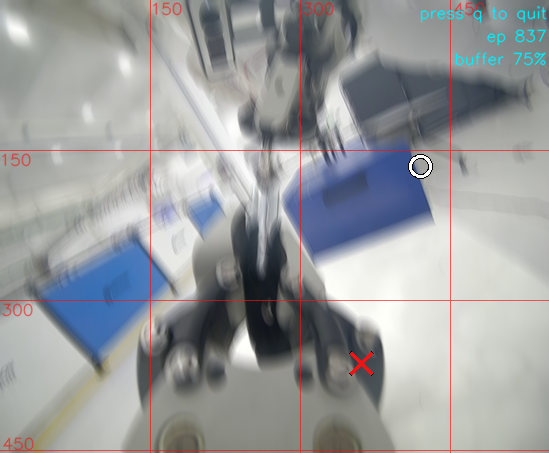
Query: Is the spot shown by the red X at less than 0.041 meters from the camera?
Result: Nope.
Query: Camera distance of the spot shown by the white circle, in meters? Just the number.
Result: 2.604
